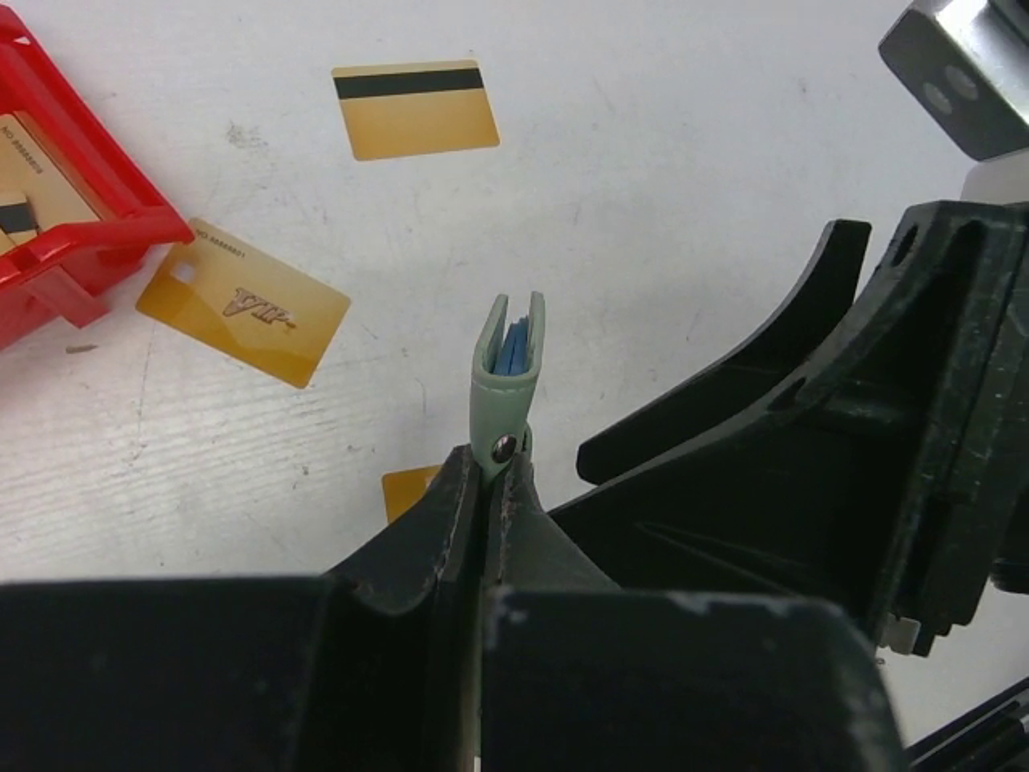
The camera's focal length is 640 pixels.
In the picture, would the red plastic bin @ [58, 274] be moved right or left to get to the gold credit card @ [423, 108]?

right

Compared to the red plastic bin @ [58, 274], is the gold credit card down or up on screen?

up

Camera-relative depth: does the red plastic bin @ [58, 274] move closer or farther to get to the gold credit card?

farther

